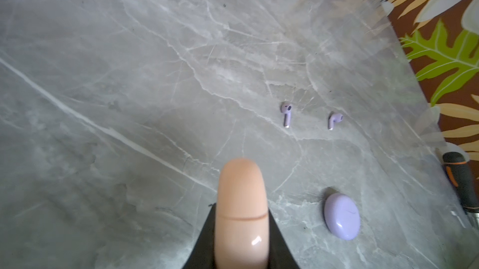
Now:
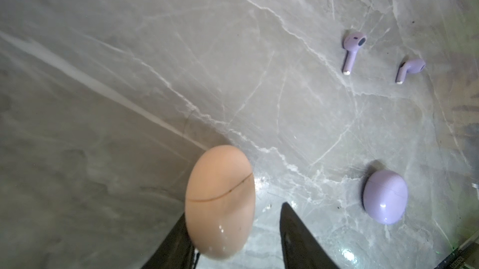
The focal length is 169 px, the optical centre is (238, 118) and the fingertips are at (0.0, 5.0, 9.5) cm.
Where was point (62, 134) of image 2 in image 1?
[116, 174]
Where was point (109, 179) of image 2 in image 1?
[137, 202]
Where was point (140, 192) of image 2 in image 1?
[155, 211]
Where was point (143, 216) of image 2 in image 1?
[156, 229]
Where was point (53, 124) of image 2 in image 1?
[113, 169]
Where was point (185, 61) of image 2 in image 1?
[183, 130]
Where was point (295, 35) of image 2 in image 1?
[248, 109]
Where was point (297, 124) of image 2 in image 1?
[258, 162]
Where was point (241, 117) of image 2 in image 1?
[218, 160]
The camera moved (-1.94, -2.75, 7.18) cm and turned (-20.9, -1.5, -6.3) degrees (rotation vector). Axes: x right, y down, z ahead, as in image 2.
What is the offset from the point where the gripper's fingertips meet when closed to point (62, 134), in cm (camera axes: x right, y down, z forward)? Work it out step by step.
Same point in image 1: (116, 174)
Lens distortion: small
Corrected for the turn = (116, 174) rotated by (20.9, 1.5, 6.3) degrees = (125, 98)
Parallax in x = 125 - 62 = 63 px
Pixels from centre = 125 - 238 = -113 px
Depth = (focal length * move right - pixels from centre * move ahead) / parallax = (169 * (-1.94) - (-113) * 7.18) / 63 = (-327.86 - (-811.34)) / 63 = 483.48 / 63 = 7.7 cm
Right of the camera = (x - centre x) * depth / focal length = (62 - 238) * 7.7 / 169 = -8.0 cm
Down from the camera = (y - centre y) * depth / focal length = (134 - 118) * 7.7 / 169 = 0.7 cm
From the fingertips = (right, down, depth) - fingertips = (-8.0, 0.7, 7.7) - (0.0, 5.0, 9.5) = (-8.0, -4.3, -1.8) cm
Between the fingers? no
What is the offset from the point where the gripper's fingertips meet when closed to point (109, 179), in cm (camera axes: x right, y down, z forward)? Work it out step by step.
Same point in image 1: (137, 202)
Lens distortion: small, but non-square pixels can throw off triangulation
Estimated depth ≈ 8.6 cm
Right of the camera ≈ -6.6 cm
Down from the camera ≈ 2.9 cm
From the fingertips = (right, down, depth) - fingertips = (-6.6, 2.9, 8.6) - (0.0, 5.0, 9.5) = (-6.6, -2.1, -0.9) cm
Between the fingers? no
